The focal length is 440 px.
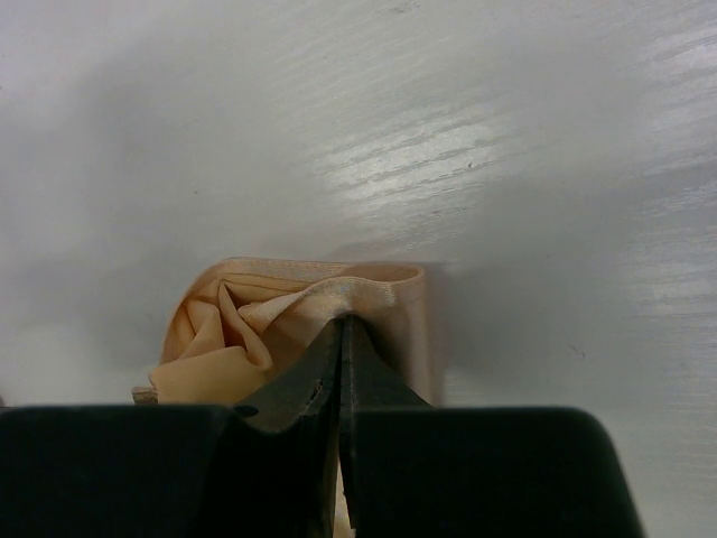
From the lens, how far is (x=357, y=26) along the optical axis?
0.403ft

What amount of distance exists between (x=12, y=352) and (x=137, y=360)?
11.0cm

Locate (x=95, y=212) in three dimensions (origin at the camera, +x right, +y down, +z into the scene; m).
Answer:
(-0.116, -0.026, 0.191)

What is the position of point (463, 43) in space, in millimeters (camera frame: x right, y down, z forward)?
(26, -59, 113)

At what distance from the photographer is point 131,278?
0.195 m

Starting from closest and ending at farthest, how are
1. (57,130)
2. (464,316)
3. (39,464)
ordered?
1. (39,464)
2. (464,316)
3. (57,130)

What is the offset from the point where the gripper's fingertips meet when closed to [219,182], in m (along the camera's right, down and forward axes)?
(-0.046, -0.052, 0.010)

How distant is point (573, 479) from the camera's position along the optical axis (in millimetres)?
30

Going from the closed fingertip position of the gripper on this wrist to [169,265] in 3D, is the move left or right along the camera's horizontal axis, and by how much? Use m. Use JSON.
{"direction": "left", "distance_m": 0.074}

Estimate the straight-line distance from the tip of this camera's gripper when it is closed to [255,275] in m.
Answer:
0.038

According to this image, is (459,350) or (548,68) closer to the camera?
(548,68)

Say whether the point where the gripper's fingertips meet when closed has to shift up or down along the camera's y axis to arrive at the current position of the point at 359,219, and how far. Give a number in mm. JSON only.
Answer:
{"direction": "up", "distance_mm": 36}

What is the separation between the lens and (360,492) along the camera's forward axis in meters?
0.030

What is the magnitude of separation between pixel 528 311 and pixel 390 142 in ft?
0.207

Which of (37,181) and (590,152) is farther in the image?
(37,181)

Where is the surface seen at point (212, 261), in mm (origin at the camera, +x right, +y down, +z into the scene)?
(-58, -4, 172)

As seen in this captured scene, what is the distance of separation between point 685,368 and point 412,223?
3.24 inches

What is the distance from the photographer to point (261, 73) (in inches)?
5.48

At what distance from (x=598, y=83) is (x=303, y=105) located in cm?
8.2

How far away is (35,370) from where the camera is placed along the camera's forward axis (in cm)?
25.5

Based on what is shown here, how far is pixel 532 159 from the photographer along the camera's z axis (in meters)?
0.115

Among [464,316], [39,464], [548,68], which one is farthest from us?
[464,316]

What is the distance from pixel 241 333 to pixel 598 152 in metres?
0.118

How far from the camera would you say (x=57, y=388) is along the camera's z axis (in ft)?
0.823

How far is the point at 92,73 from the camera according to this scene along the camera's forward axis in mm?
168

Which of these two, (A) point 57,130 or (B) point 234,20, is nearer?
(B) point 234,20

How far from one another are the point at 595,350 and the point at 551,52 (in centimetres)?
7.9
